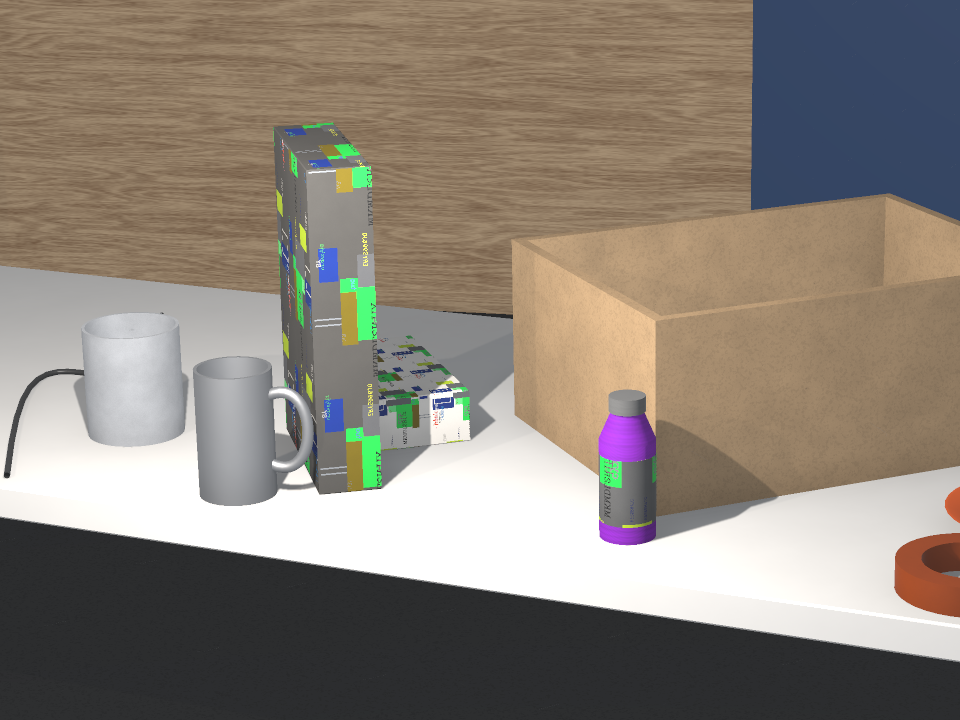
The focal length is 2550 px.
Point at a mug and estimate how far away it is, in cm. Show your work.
Pixel: (242, 430)
Edges: (250, 357), (258, 502)
Apparent size = sqrt((258 - 250)^2 + (502 - 357)^2) = 145 px
Physical size ≈ 12.6 cm
Depth = focal length * physical size / apparent size = 2550 * 12.6 / 145 = 221.6 cm
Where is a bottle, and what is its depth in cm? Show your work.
Pixel: (627, 472)
Edges: (627, 390), (627, 544)
Apparent size = 544 - 390 = 154 px
Physical size ≈ 12.6 cm
Depth = focal length * physical size / apparent size = 2550 * 12.6 / 154 = 208.6 cm
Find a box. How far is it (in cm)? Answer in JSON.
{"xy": [418, 397], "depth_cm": 229.2}
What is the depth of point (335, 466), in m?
2.184
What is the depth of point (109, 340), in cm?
229.4
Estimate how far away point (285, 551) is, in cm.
212.0
